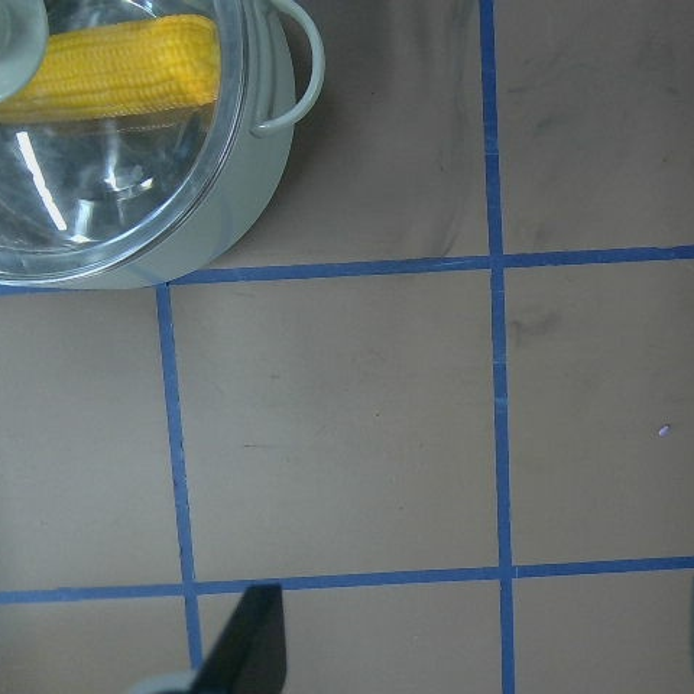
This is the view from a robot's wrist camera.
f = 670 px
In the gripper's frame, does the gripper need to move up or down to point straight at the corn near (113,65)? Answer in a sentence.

In the end effector's frame, pointing straight at the corn near (113,65) requires the gripper to move up.

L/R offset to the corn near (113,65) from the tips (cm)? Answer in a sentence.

The left-right offset of the corn near (113,65) with respect to the end effector is 19.7 centimetres to the left.

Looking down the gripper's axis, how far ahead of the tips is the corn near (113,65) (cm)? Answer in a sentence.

Measured along the approach axis, the fingertips are short of the corn near (113,65) by 24.4 centimetres.

